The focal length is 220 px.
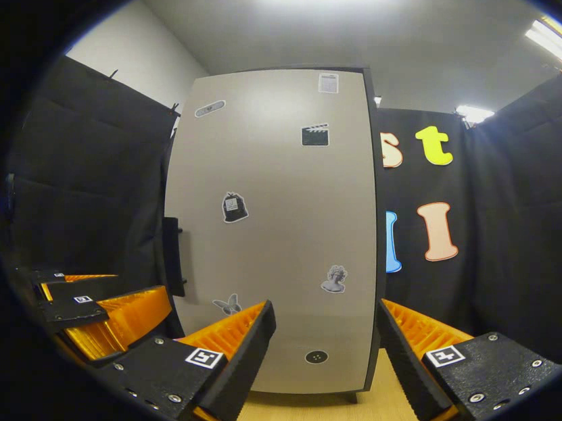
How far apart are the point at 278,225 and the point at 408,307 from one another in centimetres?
79.7

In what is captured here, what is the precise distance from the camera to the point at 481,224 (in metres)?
0.693

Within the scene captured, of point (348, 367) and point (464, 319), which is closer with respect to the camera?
point (348, 367)

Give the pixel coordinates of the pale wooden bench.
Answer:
[310,419]

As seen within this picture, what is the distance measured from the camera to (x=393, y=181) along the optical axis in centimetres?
94.6

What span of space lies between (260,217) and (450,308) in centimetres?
96.5

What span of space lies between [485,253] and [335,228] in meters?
0.915

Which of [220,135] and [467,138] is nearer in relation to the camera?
[220,135]

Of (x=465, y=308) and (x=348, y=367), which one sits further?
(x=465, y=308)

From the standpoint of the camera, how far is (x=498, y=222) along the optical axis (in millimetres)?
602

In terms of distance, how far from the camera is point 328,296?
299 millimetres

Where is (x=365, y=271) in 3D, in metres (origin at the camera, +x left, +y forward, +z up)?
(-0.126, 0.299, -0.107)

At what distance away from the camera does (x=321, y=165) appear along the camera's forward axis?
1.042ft

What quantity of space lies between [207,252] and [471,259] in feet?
3.468

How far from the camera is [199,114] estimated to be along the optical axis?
33.8cm

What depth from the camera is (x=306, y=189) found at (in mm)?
316

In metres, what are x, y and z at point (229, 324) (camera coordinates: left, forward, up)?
(0.036, 0.116, -0.081)

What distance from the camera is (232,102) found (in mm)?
335
